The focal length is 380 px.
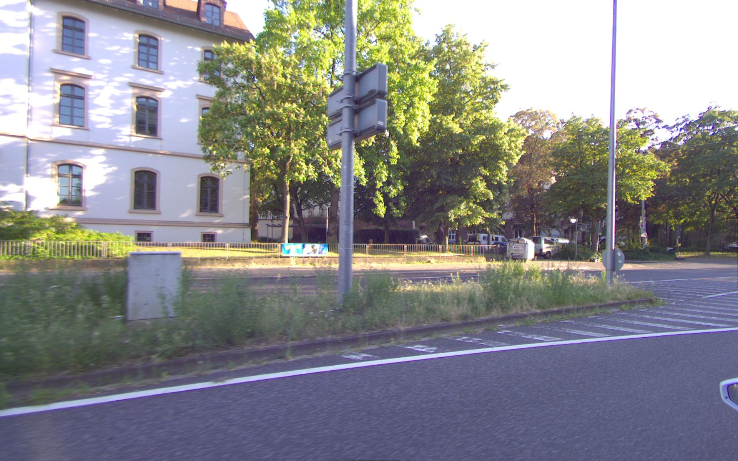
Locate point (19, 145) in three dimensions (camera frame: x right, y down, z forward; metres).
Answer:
(-17.58, -4.22, 18.89)

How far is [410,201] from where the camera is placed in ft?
90.6

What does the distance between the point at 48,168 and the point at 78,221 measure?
9.70ft

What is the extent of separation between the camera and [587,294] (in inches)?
318

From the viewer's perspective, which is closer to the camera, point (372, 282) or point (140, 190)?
point (372, 282)

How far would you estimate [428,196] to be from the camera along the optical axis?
26222 millimetres

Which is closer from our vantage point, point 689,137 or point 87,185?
point 87,185

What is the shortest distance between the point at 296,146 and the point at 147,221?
37.4 ft

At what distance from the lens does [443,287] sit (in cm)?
739

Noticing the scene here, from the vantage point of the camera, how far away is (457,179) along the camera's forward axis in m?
25.6

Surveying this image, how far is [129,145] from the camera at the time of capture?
2145cm

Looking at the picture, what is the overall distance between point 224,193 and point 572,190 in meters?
25.8

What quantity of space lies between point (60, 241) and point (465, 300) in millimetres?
17614

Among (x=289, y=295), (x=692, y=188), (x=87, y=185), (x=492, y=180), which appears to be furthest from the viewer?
(x=692, y=188)

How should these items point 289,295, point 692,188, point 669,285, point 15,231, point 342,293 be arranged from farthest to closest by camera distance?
1. point 692,188
2. point 15,231
3. point 669,285
4. point 289,295
5. point 342,293

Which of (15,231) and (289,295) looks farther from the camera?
(15,231)

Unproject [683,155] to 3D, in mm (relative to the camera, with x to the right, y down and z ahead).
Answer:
(35161, -8382, 42605)

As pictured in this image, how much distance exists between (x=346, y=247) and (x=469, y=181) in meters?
20.6

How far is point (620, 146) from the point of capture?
29.2 meters

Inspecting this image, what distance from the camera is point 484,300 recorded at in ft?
22.7

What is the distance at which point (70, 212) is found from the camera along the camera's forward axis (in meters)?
20.2

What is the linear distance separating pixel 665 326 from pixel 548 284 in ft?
6.49

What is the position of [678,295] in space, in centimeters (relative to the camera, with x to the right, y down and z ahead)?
(773, 151, 955)
